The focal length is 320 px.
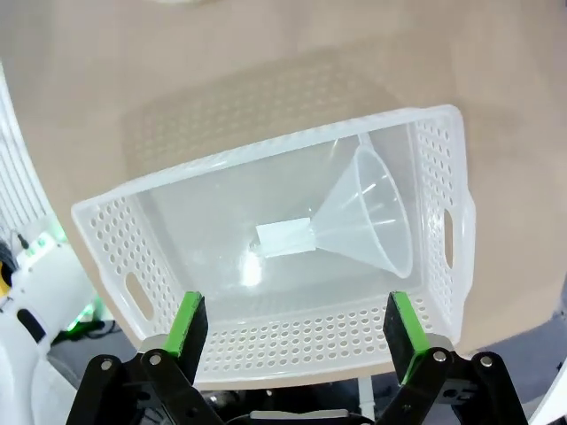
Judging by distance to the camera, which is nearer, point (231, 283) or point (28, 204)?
point (231, 283)

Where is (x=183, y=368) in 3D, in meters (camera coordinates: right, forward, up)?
(-0.037, 0.105, -0.056)

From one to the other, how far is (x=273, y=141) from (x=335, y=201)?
3.04 inches

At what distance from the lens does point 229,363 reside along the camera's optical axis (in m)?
0.303

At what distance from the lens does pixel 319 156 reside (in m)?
0.265

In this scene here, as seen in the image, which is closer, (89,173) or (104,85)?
(104,85)

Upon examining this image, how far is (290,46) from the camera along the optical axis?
0.749ft

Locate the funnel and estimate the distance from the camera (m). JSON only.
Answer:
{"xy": [368, 217], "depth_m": 0.287}

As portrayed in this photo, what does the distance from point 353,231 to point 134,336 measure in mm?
315

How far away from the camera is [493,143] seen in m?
0.247

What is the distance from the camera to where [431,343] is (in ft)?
0.343

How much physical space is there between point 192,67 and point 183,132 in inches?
2.23

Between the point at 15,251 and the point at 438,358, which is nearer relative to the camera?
the point at 438,358

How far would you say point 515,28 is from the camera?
0.651ft

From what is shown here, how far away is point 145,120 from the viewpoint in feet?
0.851

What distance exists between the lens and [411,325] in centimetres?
11.6

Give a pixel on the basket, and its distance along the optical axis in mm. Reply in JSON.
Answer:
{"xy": [266, 350], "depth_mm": 311}

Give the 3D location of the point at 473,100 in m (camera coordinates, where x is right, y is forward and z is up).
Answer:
(0.164, 0.233, 0.102)

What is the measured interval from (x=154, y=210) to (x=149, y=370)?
227mm
